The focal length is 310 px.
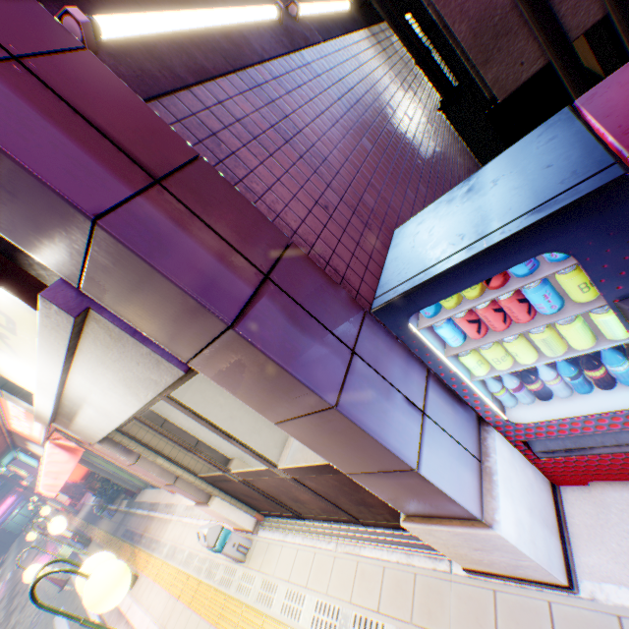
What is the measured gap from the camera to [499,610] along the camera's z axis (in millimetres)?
2137

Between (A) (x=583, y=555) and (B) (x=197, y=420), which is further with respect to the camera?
(B) (x=197, y=420)

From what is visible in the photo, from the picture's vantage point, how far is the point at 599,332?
1609 mm

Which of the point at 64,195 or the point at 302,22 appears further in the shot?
the point at 302,22

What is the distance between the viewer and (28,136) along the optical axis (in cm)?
105

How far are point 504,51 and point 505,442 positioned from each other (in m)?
4.70

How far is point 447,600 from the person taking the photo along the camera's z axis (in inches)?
94.3

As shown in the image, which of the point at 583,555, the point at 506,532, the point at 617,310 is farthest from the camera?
the point at 583,555

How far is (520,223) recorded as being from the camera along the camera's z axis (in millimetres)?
1230

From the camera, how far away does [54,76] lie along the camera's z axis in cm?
119

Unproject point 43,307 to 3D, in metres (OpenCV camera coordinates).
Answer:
(-1.24, -0.03, 1.43)

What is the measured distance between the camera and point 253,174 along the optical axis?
6.14 feet

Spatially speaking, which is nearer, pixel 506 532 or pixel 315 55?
pixel 506 532

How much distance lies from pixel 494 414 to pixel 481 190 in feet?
4.44

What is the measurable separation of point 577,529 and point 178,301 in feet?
9.46

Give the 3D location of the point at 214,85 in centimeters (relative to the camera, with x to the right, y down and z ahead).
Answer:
(-63, -145, 198)

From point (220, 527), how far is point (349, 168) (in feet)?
16.0

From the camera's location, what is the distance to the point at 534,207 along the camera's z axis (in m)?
1.23

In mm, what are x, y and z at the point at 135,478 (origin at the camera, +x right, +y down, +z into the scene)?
(-6278, 5728, 11008)

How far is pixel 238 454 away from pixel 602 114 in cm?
552

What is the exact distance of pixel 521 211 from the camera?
128 cm

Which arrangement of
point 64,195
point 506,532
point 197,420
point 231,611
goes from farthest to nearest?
point 231,611, point 197,420, point 506,532, point 64,195

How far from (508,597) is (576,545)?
0.57 m
